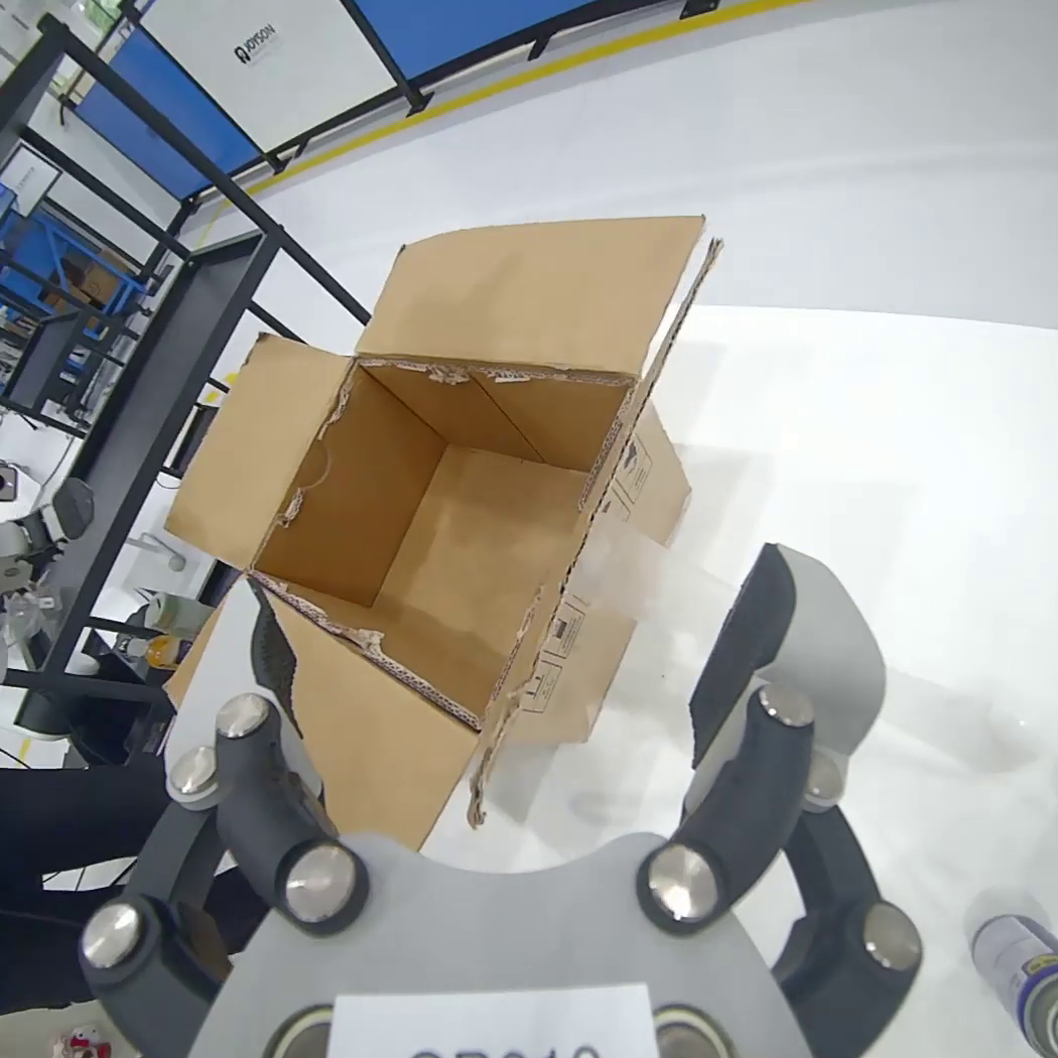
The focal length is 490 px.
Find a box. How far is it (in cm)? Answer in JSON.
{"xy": [416, 491], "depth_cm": 57.2}
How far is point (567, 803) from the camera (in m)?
0.39
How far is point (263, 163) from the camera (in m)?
2.96
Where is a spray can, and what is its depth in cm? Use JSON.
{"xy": [1017, 949], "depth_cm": 22.1}
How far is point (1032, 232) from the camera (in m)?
0.91
